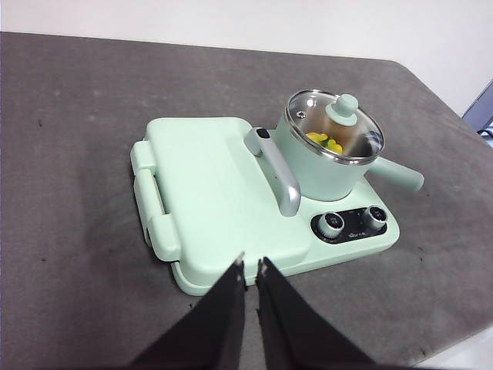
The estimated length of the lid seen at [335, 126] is 15.2 centimeters.
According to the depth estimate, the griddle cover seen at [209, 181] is 44.4 centimeters from the camera.
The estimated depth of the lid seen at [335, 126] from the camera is 49.7 centimeters.
